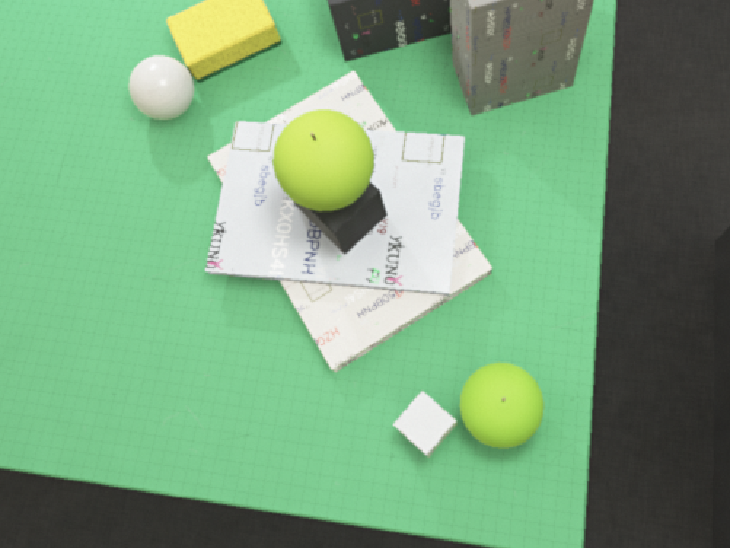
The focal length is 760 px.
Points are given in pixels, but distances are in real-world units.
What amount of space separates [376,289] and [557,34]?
25.5 centimetres

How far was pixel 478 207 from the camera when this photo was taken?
66.7 cm

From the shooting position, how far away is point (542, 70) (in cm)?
64.4

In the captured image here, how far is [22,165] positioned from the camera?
2.425ft

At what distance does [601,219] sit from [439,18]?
9.31 inches

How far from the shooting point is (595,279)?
63.6 cm

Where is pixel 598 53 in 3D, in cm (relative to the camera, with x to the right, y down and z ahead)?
(21.9, -20.7, 69.3)

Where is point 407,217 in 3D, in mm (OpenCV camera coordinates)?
(37, -48, 645)

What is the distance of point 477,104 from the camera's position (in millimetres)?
672

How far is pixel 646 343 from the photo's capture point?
1493 mm

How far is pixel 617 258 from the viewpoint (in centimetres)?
154.6

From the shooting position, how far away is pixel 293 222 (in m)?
0.658

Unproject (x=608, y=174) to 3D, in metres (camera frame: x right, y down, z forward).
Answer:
(0.522, -0.214, 1.597)

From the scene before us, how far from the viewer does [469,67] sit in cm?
61.6
